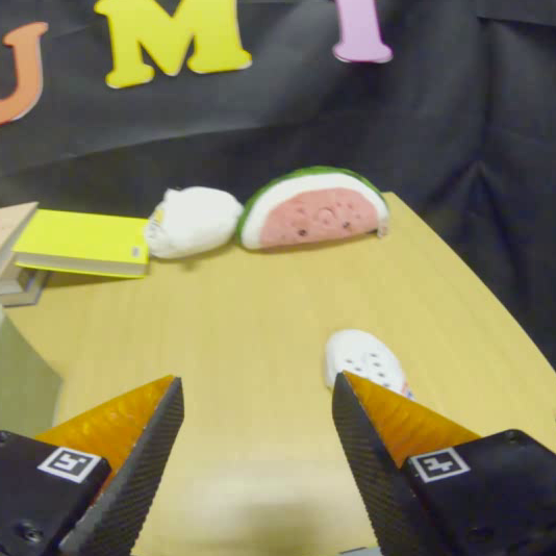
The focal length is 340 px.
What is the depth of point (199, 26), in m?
0.620
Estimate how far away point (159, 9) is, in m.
0.575
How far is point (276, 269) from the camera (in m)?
0.597
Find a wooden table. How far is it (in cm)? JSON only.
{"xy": [232, 319], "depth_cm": 49.6}
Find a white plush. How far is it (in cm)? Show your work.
Pixel: (193, 220)
Endpoints: (146, 227), (239, 217)
Apparent span = √((239 − 146)² + (227 − 217)²) = 94 px
Physical span ≈ 17.9 cm
Depth = focal length × physical span ÷ apparent span = 340 × 17.9 ÷ 94 = 64.7 cm
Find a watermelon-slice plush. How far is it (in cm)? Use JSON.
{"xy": [312, 209], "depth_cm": 61.1}
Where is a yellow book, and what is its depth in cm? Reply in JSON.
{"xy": [83, 244], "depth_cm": 56.1}
